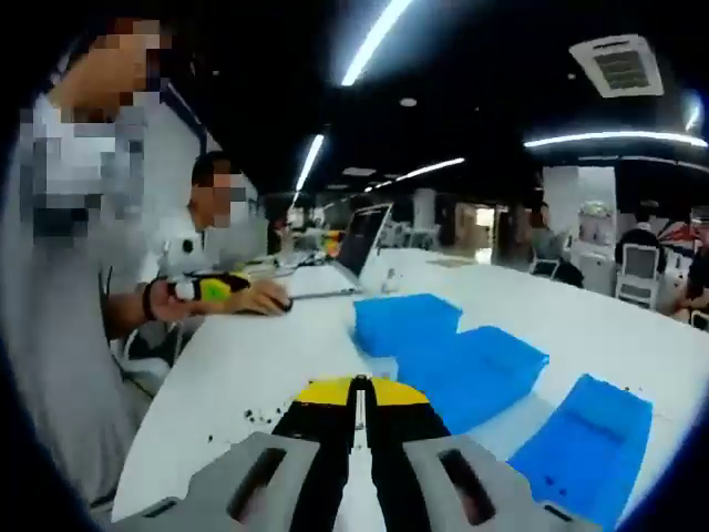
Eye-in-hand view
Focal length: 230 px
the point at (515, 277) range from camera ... 79.6cm
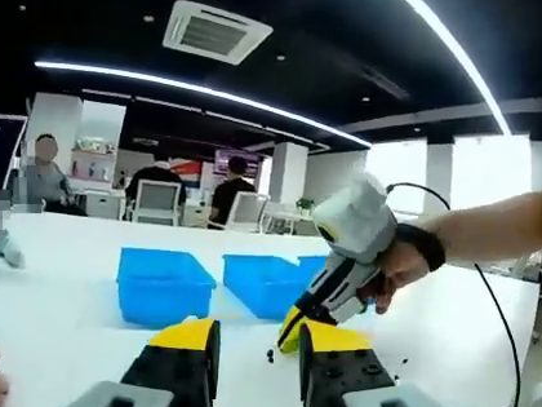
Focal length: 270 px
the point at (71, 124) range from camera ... 341.0cm
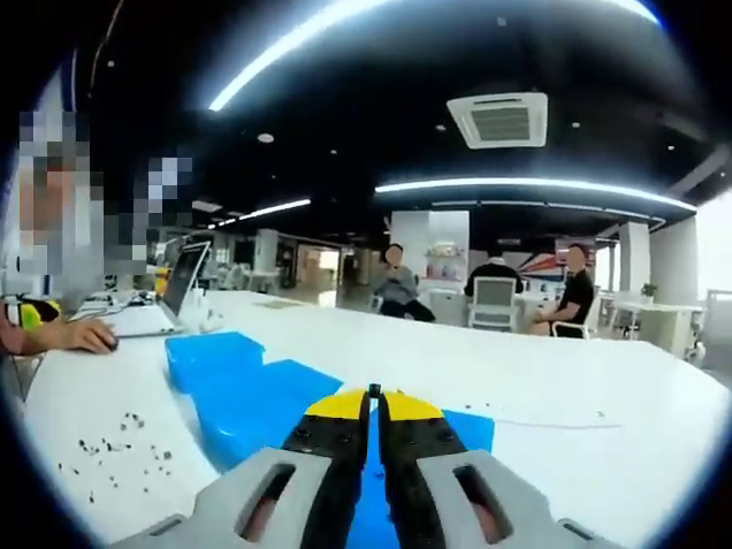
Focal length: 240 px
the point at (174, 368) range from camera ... 25.7cm
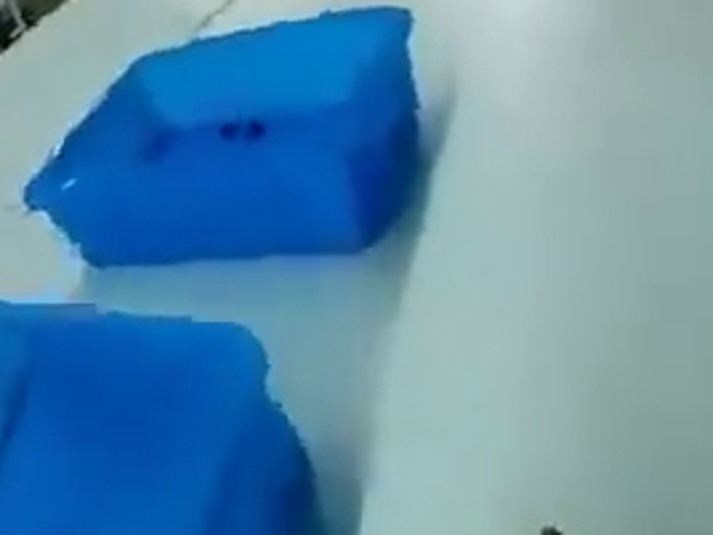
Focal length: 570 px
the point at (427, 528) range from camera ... 13.9cm
